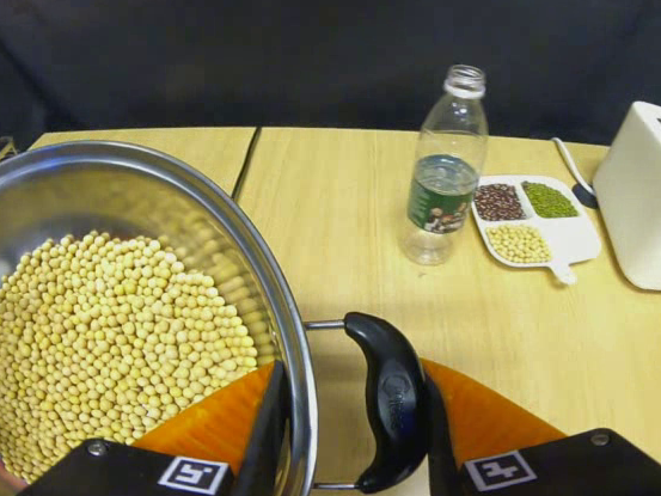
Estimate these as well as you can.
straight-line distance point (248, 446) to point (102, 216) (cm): 17
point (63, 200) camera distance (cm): 18
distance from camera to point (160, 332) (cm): 17
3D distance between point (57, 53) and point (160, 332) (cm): 54
